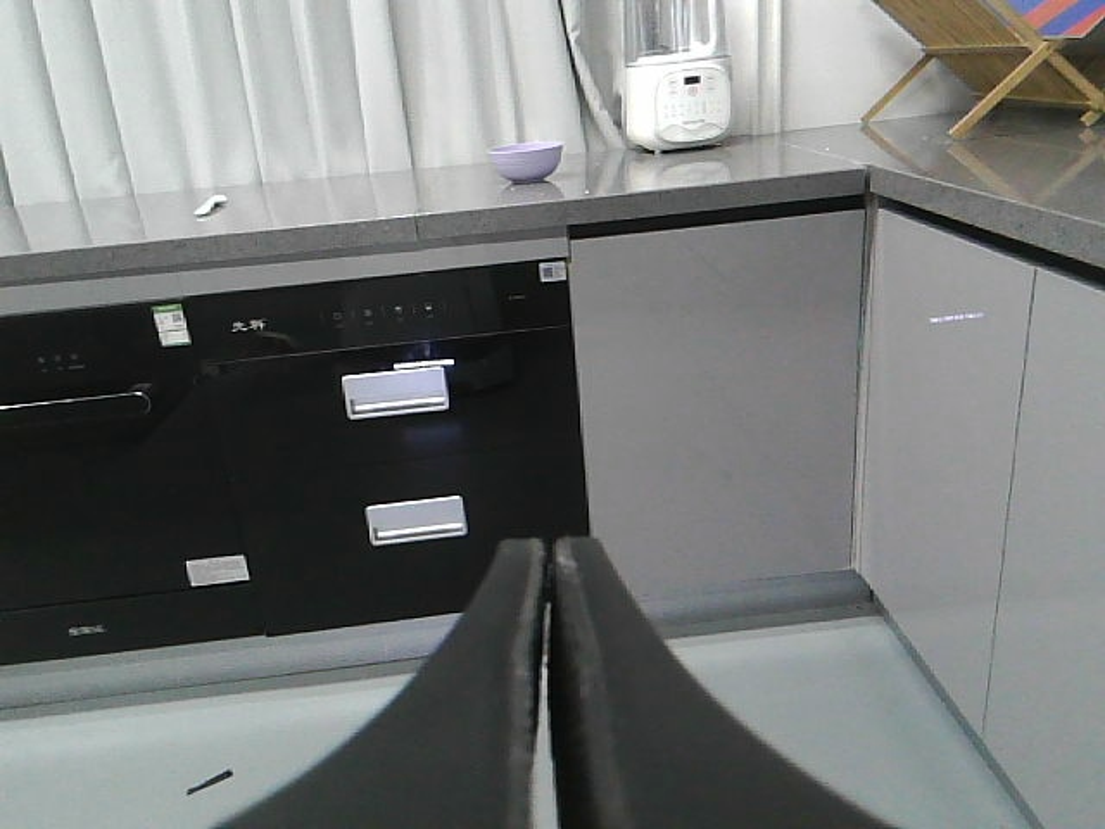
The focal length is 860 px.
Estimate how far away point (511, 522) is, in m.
1.482
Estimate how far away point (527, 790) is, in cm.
6.4
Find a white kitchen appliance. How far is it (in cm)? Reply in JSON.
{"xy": [677, 99], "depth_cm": 167.0}
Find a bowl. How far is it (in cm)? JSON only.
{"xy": [520, 163], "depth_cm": 146.4}
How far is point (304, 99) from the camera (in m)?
1.852
